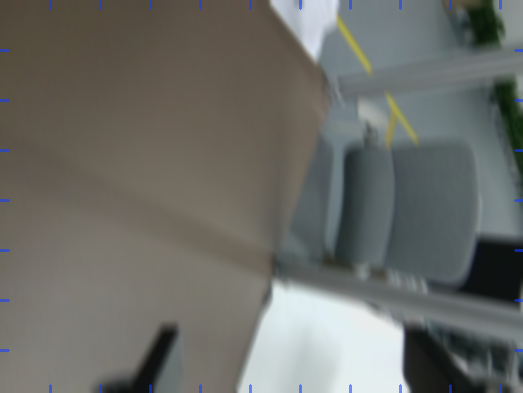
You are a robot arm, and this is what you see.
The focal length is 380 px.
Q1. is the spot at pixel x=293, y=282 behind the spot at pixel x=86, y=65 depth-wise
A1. yes

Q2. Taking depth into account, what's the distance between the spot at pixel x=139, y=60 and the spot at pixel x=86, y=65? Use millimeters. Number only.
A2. 56

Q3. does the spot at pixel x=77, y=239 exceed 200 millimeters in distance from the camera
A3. yes

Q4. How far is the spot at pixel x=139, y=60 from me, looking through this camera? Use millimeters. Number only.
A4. 383

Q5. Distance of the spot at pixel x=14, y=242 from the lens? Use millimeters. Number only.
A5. 295

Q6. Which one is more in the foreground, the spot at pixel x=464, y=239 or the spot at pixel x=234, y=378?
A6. spot at pixel x=234, y=378

